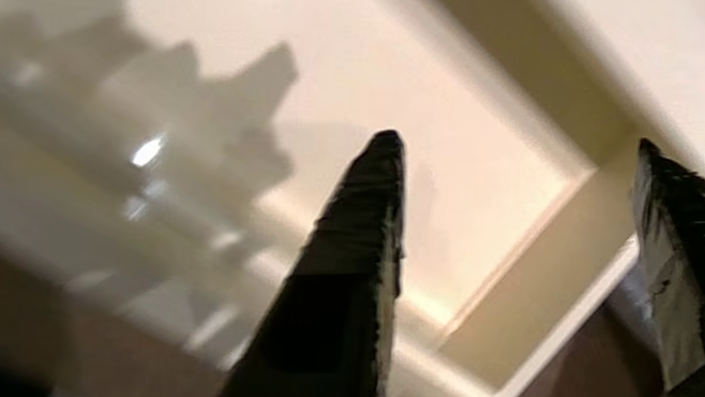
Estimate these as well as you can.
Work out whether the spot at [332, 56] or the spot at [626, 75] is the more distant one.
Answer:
The spot at [332, 56]
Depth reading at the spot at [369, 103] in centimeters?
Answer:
36.5 centimeters
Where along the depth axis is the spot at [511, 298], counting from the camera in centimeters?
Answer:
41.0 centimeters
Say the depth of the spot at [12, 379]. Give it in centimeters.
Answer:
67.7 centimeters
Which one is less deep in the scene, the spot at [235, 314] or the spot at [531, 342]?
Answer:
The spot at [235, 314]
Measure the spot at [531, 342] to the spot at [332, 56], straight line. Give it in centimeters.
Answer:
19.0 centimeters
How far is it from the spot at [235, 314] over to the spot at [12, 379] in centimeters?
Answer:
50.9 centimeters
